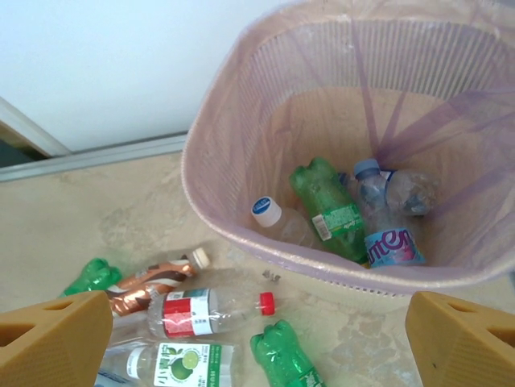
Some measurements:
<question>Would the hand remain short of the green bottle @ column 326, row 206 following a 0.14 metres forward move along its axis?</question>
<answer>Yes</answer>
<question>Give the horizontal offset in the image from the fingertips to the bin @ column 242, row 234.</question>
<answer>0.011 metres to the left</answer>
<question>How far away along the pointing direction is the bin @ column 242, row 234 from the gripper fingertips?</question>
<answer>0.105 metres</answer>
